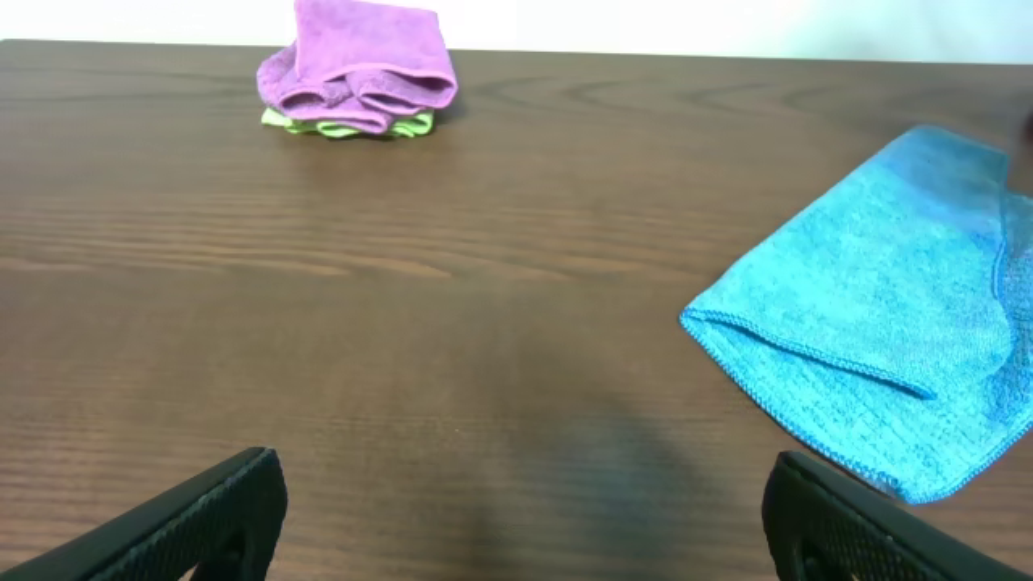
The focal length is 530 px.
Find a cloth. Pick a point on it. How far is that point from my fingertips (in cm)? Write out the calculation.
Where the fingertips would meet: pixel (515, 477), depth ≈ 9.5 cm
Cloth: pixel (862, 323), depth ≈ 29.9 cm
Forward = object depth - fingertip depth = 29.9 - 9.5 = 20.4 cm
Right of the fingertips ≈ 19.8 cm
Down from the fingertips ≈ -1.5 cm
Straight-line distance = √(forward² + right² + down²) = √(20.4² + 19.8² + (-1.5)²) = 28.5 cm
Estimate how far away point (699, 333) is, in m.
0.290
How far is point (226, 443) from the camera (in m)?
0.240
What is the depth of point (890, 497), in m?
0.229
